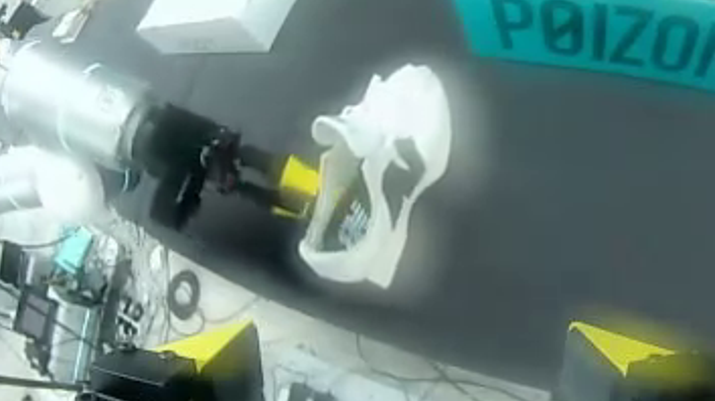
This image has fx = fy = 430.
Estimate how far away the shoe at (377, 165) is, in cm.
52.1
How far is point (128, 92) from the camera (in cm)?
34.7
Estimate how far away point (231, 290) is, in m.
1.464
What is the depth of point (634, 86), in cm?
49.0
